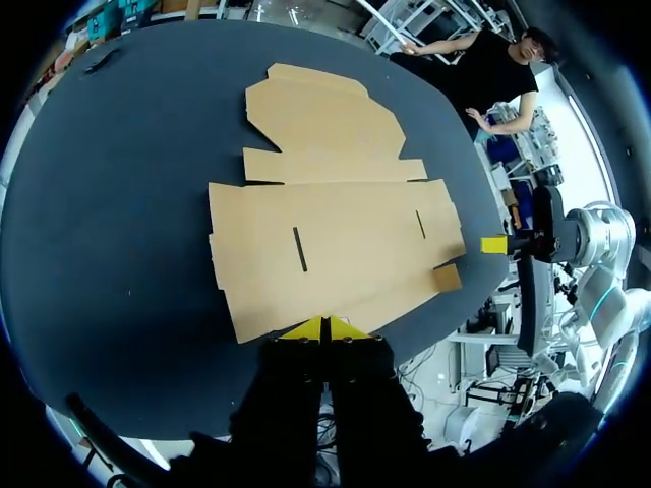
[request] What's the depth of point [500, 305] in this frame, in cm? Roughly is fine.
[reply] ~152 cm.
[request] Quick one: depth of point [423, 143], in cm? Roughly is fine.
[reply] ~37 cm.
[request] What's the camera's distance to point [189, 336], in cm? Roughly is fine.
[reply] ~14 cm.
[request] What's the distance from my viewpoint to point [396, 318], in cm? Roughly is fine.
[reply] ~24 cm.
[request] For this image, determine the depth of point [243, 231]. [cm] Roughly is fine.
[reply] ~18 cm.
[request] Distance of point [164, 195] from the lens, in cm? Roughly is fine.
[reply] ~16 cm.
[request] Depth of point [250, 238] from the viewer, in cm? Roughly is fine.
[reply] ~18 cm.
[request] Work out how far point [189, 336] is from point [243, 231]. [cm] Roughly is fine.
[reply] ~11 cm.
